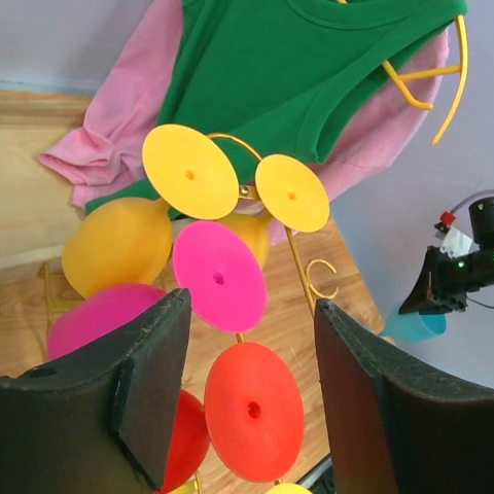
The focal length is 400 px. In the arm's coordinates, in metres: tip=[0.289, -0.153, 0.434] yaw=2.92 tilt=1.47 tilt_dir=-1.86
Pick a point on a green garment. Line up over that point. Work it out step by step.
Green garment: pixel (274, 74)
Spot straight below the gripper: (42, 435)
Offset right in the picture ≈ 0.092 m
Offset up in the picture ≈ 0.359 m
Picture right, in the arm's axes = (cos(yaw), sin(yaw)) = (cos(2.92), sin(2.92)) = (-0.976, 0.220)
Picture up, in the arm's axes = (-sin(yaw), cos(yaw)) = (-0.220, -0.976)
Move = offset right × picture right + offset up × picture up = 0.092 × (-0.976, 0.220) + 0.359 × (-0.220, -0.976) = (-0.169, -0.330) m
Goal = tip + move = (0.289, -0.153) + (-0.169, -0.330) = (0.120, -0.483) m
Length of the move = √((-0.169)² + (-0.330)²) = 0.371 m
Lined up before moving (within 0.02 m)? 0.371 ≥ 0.02, so no
